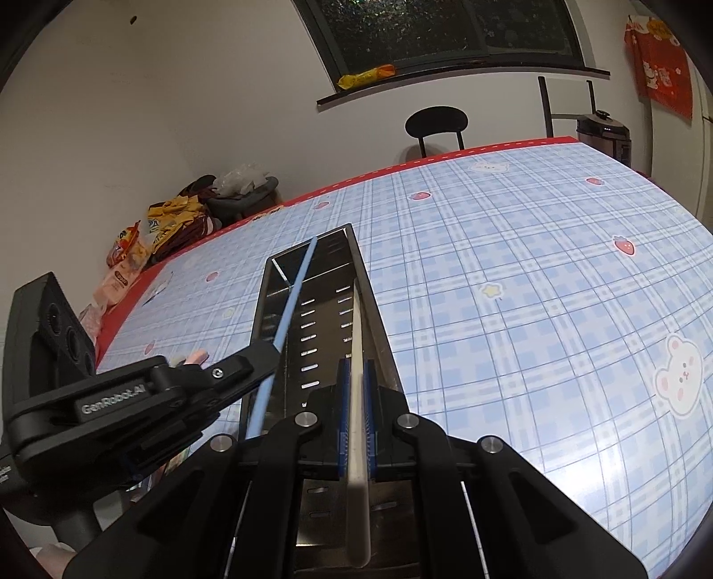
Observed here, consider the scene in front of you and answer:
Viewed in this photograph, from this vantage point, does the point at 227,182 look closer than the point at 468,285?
No

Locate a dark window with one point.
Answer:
(445, 31)

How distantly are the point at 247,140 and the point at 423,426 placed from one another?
1.39 m

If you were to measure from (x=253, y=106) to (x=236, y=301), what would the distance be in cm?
114.2

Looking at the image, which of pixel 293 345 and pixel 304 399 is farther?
pixel 293 345

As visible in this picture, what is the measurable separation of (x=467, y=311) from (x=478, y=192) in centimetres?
20.8

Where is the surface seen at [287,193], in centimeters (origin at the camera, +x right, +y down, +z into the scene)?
(-33.1, -51.0, 126.1)

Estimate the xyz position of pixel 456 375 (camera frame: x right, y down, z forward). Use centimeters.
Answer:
(6.5, 5.0, 16.1)

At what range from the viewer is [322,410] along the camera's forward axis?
0.297ft

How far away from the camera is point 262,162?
3.814 feet

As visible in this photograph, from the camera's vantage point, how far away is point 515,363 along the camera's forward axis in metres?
0.15

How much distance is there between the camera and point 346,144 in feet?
3.62

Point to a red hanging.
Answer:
[659,58]

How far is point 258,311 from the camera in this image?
0.714 ft

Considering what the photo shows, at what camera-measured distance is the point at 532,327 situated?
16.1 centimetres

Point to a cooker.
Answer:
(603,135)

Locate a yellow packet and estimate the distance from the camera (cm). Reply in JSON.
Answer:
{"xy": [366, 75], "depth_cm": 87.4}

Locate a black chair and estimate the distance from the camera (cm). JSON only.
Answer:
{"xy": [437, 122], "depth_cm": 85.1}

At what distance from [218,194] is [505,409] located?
3.913 ft

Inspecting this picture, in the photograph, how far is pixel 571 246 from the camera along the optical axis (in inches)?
7.65

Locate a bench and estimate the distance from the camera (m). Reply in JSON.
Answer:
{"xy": [512, 267], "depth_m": 0.208}

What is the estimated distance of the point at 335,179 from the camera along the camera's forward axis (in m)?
1.22

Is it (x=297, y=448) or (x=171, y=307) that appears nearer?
(x=297, y=448)
